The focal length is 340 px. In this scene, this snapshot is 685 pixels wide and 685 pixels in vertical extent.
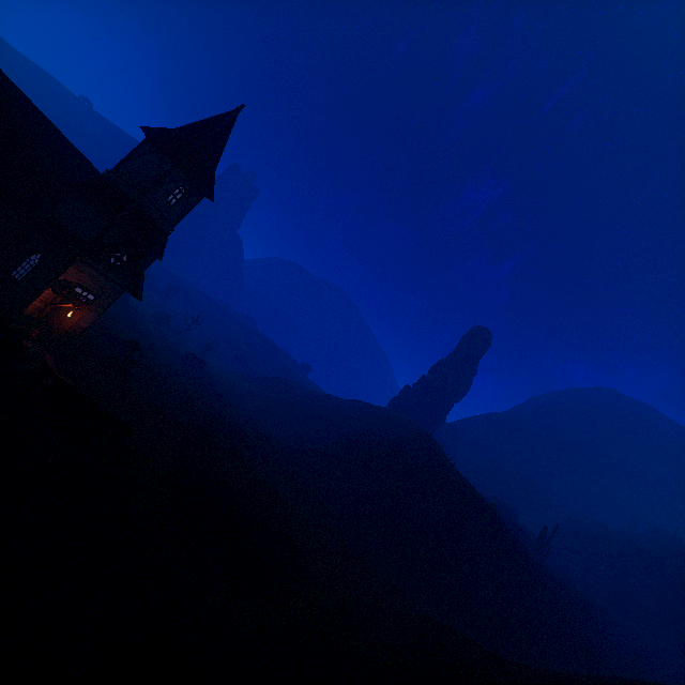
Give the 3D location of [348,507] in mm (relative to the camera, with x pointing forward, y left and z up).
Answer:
(31734, -545, -15322)

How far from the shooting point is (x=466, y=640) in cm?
1680

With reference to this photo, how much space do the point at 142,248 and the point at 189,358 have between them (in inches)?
1245

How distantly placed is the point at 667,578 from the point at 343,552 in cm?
4608

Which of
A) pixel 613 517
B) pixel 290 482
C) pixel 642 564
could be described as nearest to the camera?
pixel 290 482

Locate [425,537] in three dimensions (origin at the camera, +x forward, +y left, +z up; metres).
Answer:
(29.17, -7.07, -16.64)

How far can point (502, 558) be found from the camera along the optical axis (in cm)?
3119

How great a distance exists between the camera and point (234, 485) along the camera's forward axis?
20.7m

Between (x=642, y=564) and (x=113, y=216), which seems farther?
(x=642, y=564)

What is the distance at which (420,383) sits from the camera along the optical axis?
73500mm

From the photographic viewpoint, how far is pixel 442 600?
83.0 feet

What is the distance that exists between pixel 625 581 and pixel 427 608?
36468 mm

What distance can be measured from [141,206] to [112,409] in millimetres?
12049

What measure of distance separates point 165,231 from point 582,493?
92035 millimetres

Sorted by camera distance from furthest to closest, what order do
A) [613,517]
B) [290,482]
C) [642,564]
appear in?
1. [613,517]
2. [642,564]
3. [290,482]

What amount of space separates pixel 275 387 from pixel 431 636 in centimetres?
5236

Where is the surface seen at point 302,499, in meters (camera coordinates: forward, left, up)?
(28.50, 3.34, -13.05)

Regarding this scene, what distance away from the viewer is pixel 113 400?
19.2m

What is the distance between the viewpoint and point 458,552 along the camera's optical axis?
95.4ft

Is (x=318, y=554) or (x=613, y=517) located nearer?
(x=318, y=554)

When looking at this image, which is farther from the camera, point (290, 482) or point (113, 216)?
point (290, 482)

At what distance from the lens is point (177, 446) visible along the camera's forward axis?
19719 millimetres

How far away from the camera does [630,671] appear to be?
95.9 feet
